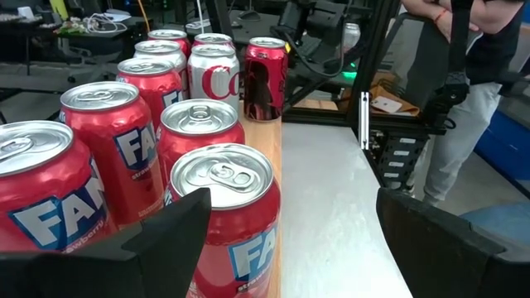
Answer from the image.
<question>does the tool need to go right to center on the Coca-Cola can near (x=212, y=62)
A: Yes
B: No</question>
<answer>B: No</answer>
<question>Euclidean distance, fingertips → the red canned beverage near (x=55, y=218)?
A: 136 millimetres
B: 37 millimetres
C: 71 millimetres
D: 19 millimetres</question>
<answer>A: 136 millimetres</answer>
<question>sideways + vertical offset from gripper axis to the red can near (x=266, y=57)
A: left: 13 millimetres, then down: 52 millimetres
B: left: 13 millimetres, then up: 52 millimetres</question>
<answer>B: left: 13 millimetres, then up: 52 millimetres</answer>
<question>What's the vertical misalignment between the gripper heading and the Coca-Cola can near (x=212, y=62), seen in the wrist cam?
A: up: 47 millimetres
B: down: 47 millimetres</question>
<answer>A: up: 47 millimetres</answer>
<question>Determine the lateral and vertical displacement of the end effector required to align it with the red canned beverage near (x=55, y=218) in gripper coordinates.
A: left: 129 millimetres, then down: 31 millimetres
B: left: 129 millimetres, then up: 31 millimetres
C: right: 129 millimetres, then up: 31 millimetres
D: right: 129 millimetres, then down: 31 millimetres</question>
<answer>A: left: 129 millimetres, then down: 31 millimetres</answer>
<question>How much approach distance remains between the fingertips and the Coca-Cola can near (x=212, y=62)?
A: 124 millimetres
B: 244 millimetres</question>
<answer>B: 244 millimetres</answer>
